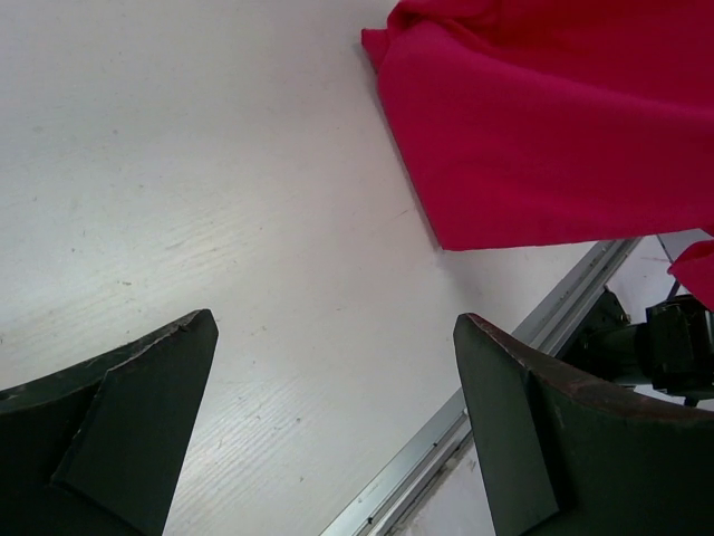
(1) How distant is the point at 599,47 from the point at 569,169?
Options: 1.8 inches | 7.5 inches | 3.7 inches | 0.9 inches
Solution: 3.7 inches
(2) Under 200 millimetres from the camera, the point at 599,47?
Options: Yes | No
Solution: No
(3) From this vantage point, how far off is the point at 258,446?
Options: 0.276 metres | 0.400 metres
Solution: 0.276 metres
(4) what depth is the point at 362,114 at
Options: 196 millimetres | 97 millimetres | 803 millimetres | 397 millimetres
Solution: 397 millimetres
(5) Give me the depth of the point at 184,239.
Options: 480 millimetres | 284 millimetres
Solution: 284 millimetres
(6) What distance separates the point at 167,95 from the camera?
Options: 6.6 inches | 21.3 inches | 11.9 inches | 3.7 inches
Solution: 11.9 inches
